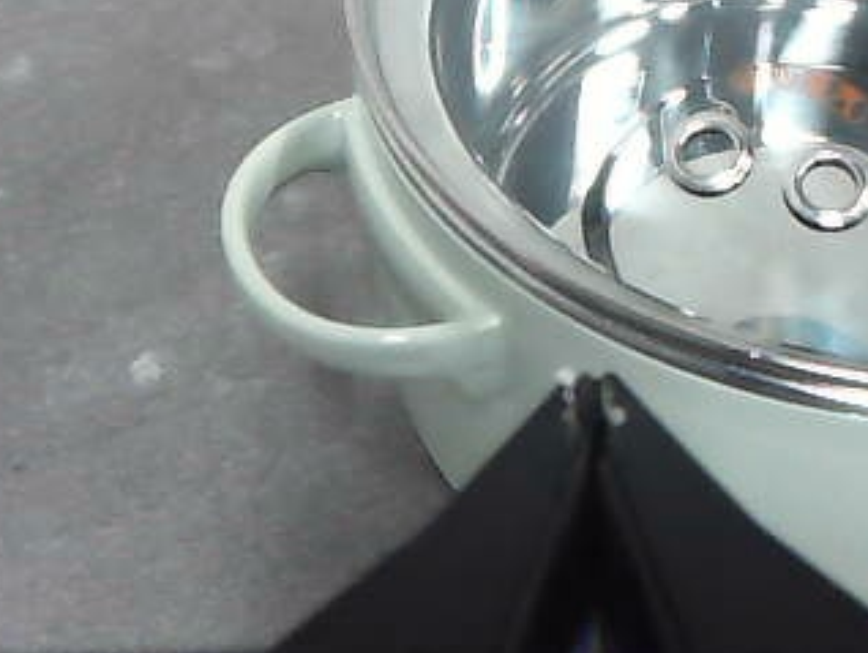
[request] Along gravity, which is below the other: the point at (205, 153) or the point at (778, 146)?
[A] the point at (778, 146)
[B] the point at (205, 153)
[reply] [B]
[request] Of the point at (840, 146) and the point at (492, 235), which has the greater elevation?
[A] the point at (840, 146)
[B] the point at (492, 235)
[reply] [B]
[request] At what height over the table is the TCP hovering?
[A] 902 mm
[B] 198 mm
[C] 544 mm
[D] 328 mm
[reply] [B]
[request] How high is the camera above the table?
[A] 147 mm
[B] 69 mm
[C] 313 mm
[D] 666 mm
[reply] [C]
